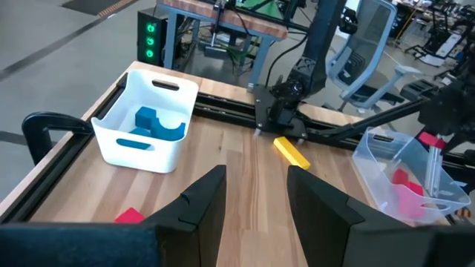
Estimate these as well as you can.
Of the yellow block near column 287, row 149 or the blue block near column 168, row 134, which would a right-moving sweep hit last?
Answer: the yellow block
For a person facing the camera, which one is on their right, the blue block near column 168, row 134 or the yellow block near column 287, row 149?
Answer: the blue block
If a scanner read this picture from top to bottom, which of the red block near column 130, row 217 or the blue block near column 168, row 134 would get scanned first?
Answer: the blue block
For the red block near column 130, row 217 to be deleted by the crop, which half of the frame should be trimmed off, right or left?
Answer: left
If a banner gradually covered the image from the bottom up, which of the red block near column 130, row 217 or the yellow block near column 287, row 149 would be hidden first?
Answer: the red block
